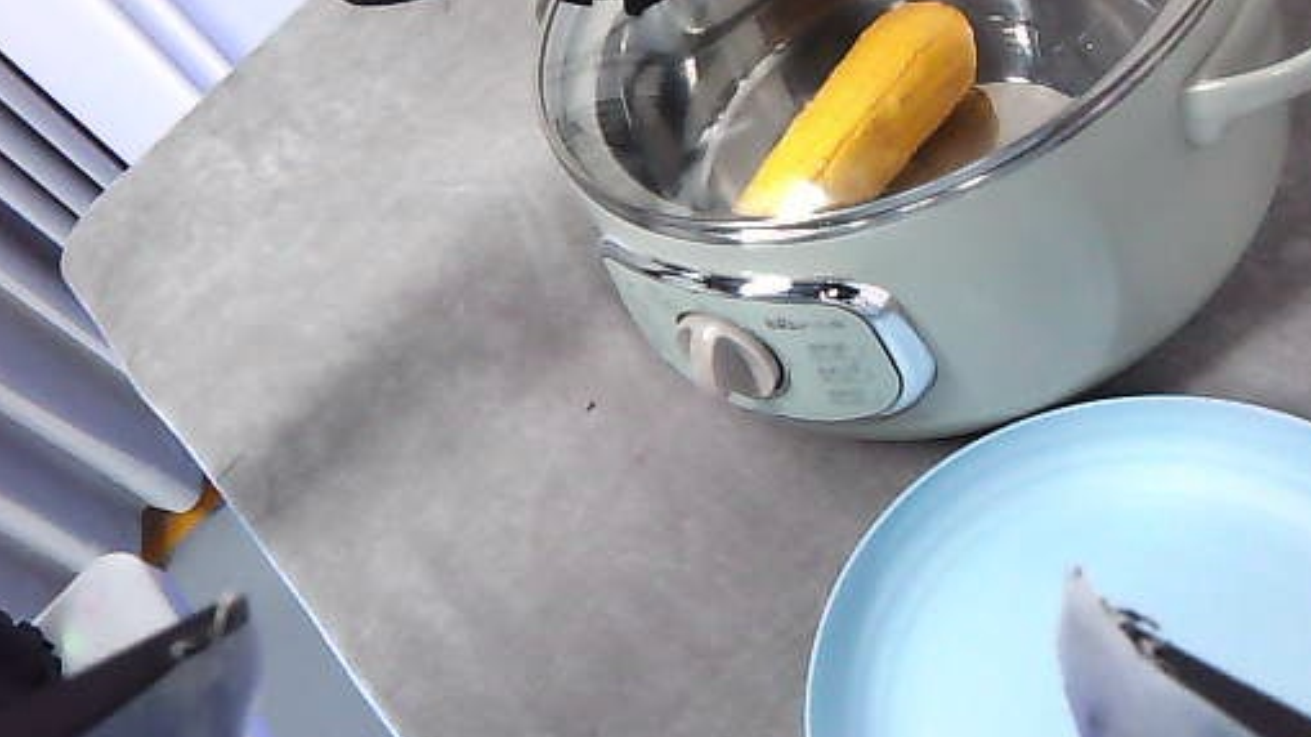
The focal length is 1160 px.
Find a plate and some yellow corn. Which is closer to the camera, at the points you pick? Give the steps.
Plate: pixel (985, 666), depth ≈ 37.6 cm
Yellow corn: pixel (866, 104), depth ≈ 42.2 cm
Compare the depths: 37.6 < 42.2
Closer: plate
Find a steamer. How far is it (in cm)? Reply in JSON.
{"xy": [998, 279], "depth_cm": 34.2}
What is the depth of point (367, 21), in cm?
79.0
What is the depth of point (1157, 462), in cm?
37.9
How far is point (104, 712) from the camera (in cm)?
9.8
